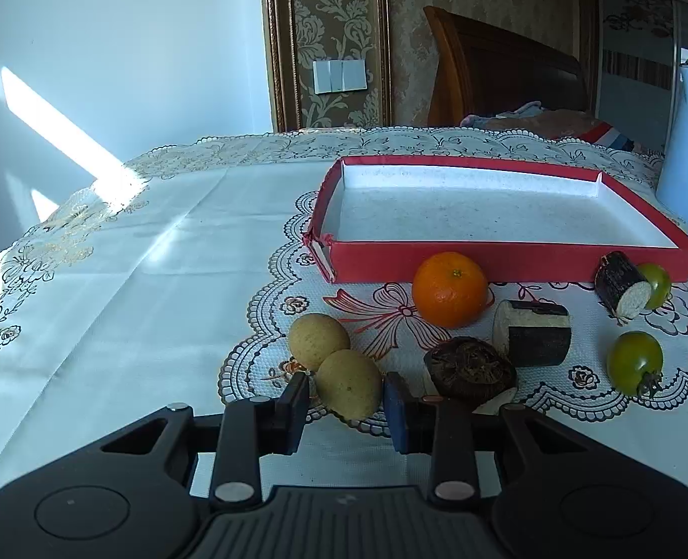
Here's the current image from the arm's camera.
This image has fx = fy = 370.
Comparing the surface at <500, 209> with the surface at <122, 309>, the object at greater depth is the surface at <500, 209>.
The camera sees the surface at <284, 28> at a depth of 29 inches.
The extra depth of the surface at <304, 60> over the surface at <628, 410> is 27 inches.
Taking the surface at <383, 449> as the reference, the surface at <645, 320> is farther away by 2 inches.
